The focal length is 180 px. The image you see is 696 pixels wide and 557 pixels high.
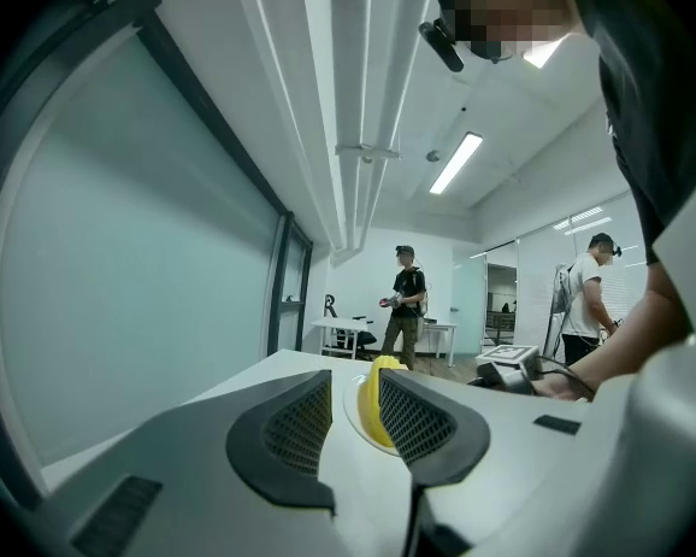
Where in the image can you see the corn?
(372,402)

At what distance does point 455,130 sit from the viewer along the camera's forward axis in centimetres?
168.0

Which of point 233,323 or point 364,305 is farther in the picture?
point 364,305

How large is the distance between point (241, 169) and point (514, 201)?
3560mm

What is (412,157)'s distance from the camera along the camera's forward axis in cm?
227.8

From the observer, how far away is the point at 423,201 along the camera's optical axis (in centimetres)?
324.0

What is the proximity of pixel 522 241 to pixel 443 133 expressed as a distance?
6.510ft

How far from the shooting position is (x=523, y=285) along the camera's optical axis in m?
2.059

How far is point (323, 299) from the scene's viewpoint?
88.76 inches

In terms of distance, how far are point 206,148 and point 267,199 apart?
60.6 centimetres

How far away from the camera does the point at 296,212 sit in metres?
1.471

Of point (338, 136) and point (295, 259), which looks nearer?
point (338, 136)

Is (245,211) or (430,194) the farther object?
(430,194)

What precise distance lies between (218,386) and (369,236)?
308.4 centimetres

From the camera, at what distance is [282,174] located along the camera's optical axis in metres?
0.966

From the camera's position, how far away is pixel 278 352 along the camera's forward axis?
28.61 inches

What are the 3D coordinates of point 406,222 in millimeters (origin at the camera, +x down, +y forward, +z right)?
(-1047, 3209, 1075)

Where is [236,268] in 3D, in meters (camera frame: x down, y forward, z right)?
(-0.064, 0.986, -0.656)
